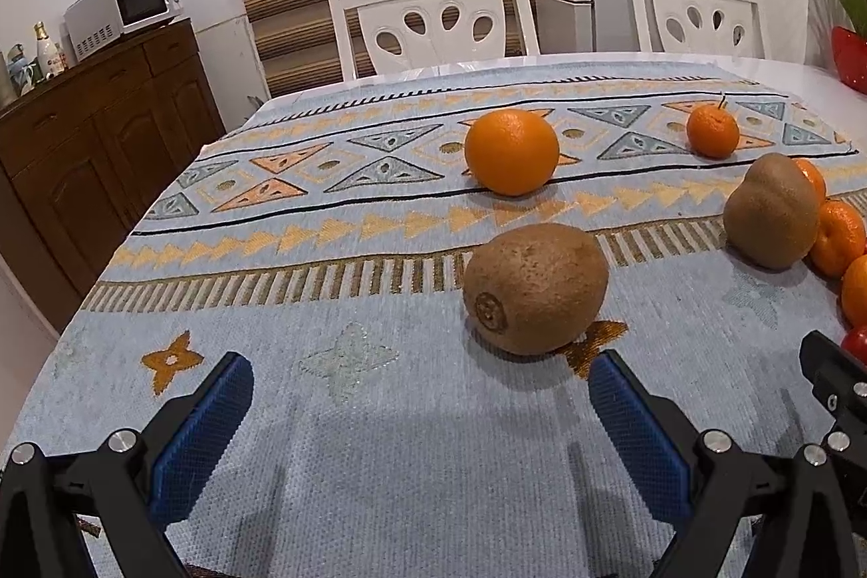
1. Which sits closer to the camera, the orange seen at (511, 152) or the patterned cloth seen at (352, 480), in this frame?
The patterned cloth is the nearer one.
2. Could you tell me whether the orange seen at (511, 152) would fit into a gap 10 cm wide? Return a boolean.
true
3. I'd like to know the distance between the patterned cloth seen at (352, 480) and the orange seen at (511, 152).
About 0.189 m.
